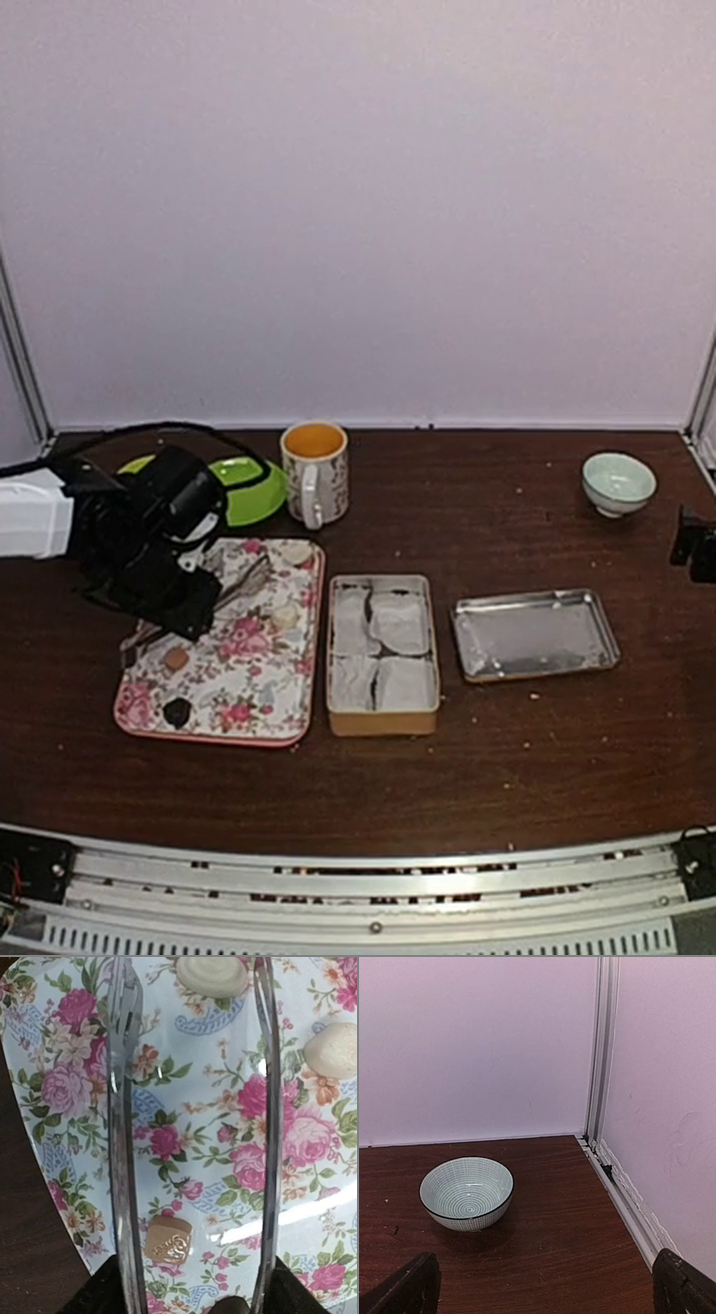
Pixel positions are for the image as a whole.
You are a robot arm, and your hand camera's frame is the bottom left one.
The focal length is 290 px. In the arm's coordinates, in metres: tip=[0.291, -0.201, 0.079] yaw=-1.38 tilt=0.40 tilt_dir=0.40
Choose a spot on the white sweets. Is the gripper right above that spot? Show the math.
White sweets: pixel (213, 973)
Where the gripper would land: (203, 1211)
Gap right in the image ~ 0.005 m
Gap up in the image ~ 0.126 m
Image right, in the arm's axes = (cos(yaw), sin(yaw)) = (cos(-1.38), sin(-1.38)) = (0.190, -0.982)
Image up, in the arm's axes = (-sin(yaw), cos(yaw)) = (0.982, 0.190)
Move = gap right * image right + gap up * image up = 0.005 * (0.190, -0.982) + 0.126 * (0.982, 0.190) = (0.125, 0.019) m
Goal = tip + move = (0.291, -0.201) + (0.125, 0.019) = (0.416, -0.182) m
Distance to move = sqrt(0.125**2 + 0.019**2) = 0.126 m
Lined up (within 0.02 m)? 0.126 >= 0.02, so no
